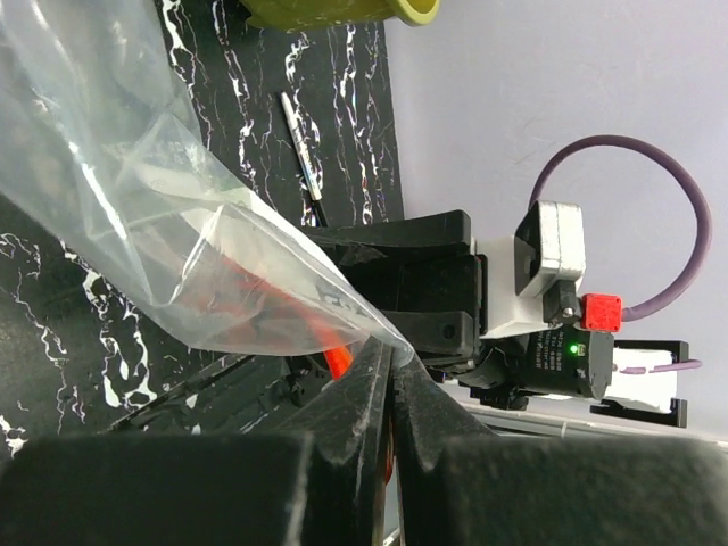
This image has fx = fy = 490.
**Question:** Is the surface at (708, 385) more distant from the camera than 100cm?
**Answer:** No.

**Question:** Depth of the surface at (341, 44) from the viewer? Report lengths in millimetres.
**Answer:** 622mm.

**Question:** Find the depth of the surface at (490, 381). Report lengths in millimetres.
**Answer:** 354mm.

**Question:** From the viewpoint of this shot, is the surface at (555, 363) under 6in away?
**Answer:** No.

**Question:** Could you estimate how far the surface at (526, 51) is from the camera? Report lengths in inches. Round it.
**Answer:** 26in.

